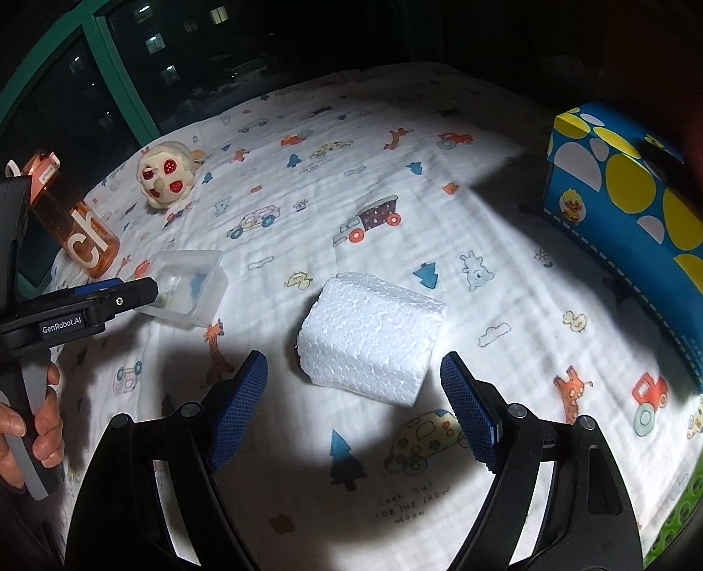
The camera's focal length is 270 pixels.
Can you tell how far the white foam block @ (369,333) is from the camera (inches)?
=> From where the picture was taken, the white foam block @ (369,333) is about 4.8in away.
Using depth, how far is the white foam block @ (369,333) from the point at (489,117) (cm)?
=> In the real scene, the white foam block @ (369,333) and the point at (489,117) are separated by 32.0cm, point to point.
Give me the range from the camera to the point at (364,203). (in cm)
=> The z-distance from the camera to the point at (364,203) is 20.9cm.
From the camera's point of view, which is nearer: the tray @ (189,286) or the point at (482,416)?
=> Of the tray @ (189,286) and the point at (482,416), the camera is closer to the point at (482,416).
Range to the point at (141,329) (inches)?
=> From the lens, the point at (141,329) is about 7.4in away.
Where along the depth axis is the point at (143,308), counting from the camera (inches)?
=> The distance from the camera to the point at (143,308) is 6.9in.
